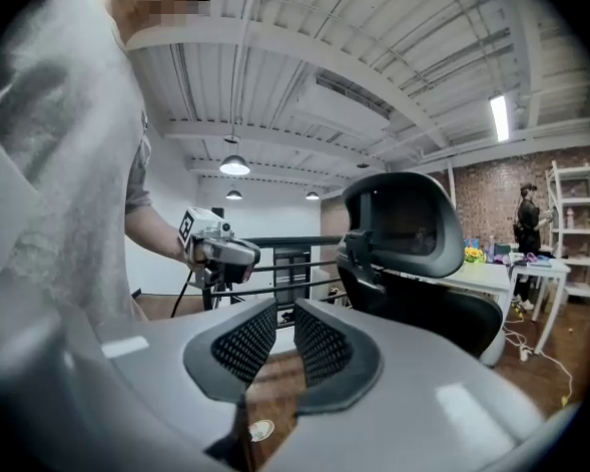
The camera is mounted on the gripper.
the surface at (317, 93) distance from viewpoint	1.43 meters
the surface at (245, 263) depth (from camera)	0.24 meters
the surface at (310, 167) depth	4.80 meters
the surface at (172, 201) or the surface at (388, 126) farther away	The surface at (172, 201)
the surface at (303, 128) z distance from camera	2.62 meters
